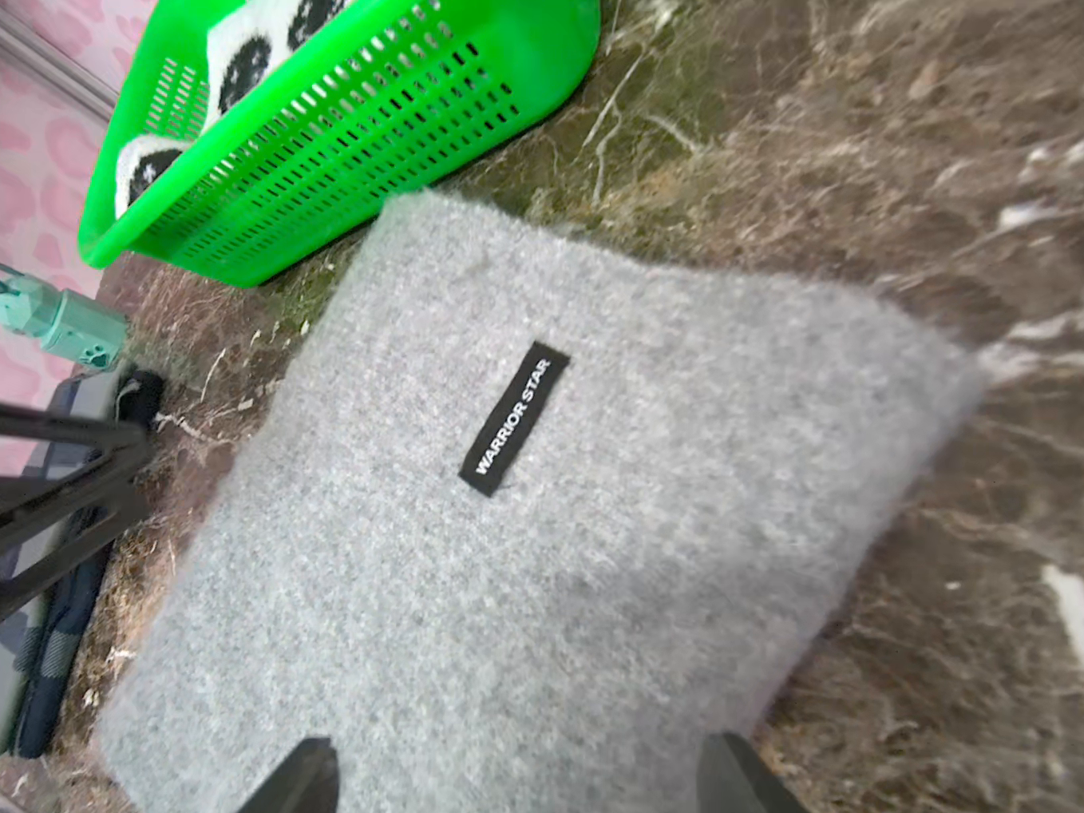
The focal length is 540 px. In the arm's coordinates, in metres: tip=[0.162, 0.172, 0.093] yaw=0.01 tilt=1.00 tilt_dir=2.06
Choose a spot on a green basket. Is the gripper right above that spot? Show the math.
Green basket: at (439, 67)
Where the gripper would land: (659, 745)
Offset right in the picture ≈ -0.054 m
Offset up in the picture ≈ 0.242 m
Picture right, in the arm's axes = (cos(yaw), sin(yaw)) = (cos(0.01), sin(0.01)) = (1.000, 0.010)
Picture up, in the arm's axes = (-sin(yaw), cos(yaw)) = (-0.010, 1.000)
Move = offset right × picture right + offset up × picture up = -0.054 × (1.000, 0.010) + 0.242 × (-0.010, 1.000) = (-0.056, 0.241) m
Goal = tip + move = (0.162, 0.172) + (-0.056, 0.241) = (0.106, 0.413) m
Length of the move = √((-0.056)² + 0.241²) = 0.247 m
Lined up (within 0.02 m)? 0.247 ≥ 0.02, so no
